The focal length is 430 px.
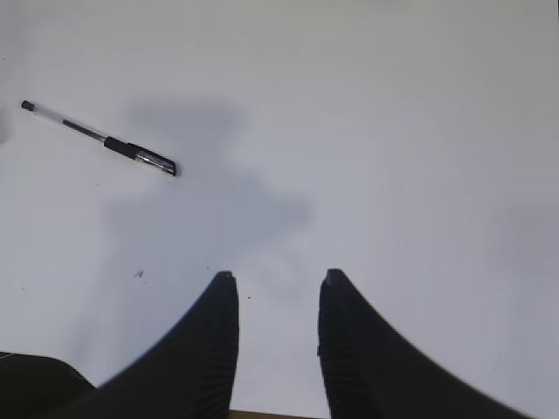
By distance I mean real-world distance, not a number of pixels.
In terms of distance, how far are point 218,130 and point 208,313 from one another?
32.3cm

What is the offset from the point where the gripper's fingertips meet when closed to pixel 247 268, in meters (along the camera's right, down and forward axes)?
(-0.028, 0.040, 0.251)

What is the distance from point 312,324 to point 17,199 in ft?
0.900

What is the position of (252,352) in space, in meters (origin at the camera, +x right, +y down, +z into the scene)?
(-0.024, 0.132, 0.357)

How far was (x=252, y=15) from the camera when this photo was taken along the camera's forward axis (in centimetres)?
43.1

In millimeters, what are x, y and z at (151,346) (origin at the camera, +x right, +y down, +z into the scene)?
(-105, 125, 351)

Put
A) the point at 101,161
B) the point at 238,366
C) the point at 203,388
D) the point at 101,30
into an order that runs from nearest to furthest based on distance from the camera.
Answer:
the point at 203,388 < the point at 238,366 < the point at 101,161 < the point at 101,30

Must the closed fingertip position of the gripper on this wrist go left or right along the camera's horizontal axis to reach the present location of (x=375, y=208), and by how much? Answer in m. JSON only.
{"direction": "right", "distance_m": 0.087}

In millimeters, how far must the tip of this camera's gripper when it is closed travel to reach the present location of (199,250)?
262

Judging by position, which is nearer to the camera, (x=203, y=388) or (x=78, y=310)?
(x=203, y=388)

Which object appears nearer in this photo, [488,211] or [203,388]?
[203,388]

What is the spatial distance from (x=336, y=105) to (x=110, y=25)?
0.757 feet

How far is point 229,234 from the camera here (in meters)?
0.378

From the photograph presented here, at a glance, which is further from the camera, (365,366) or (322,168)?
(322,168)

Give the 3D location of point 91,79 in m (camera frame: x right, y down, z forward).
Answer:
(-0.177, -0.105, 0.402)

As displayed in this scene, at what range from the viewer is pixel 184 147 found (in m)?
0.393

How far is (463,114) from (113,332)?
37.6cm

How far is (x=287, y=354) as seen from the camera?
359 mm

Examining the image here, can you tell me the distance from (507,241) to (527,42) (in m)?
0.213

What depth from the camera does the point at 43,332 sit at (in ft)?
1.143

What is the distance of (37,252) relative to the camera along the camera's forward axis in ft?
1.188

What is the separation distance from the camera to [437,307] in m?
0.377

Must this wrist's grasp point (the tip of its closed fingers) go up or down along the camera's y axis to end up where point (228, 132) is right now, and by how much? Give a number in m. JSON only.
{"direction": "up", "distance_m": 0.082}

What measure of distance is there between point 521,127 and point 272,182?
0.828 feet

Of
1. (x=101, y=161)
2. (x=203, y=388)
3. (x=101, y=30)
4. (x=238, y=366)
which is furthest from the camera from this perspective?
(x=101, y=30)

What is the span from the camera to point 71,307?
35.4 cm

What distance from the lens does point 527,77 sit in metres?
0.439
